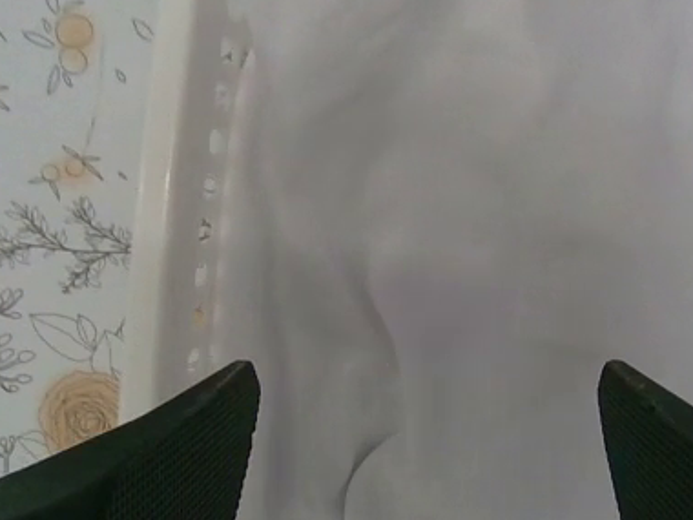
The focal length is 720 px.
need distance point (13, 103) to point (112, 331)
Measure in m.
About 0.086 m.
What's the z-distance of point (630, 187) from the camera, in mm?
203 mm, roughly.
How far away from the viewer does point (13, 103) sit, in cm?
The camera is 26.5 cm from point (13, 103).
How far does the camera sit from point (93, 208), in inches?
Point (93, 208) sits about 10.5 in away.
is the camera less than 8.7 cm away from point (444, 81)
No
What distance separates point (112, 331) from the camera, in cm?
Estimated at 26.9 cm.
